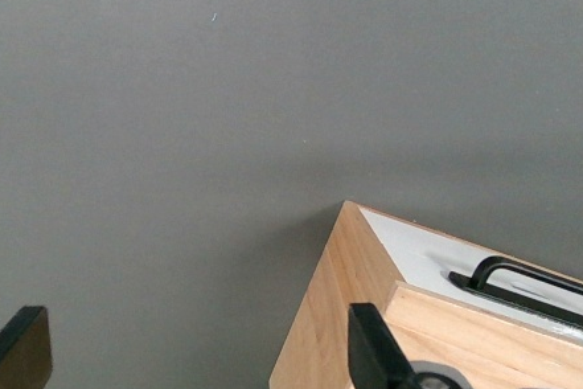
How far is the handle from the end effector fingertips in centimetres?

43.6 cm

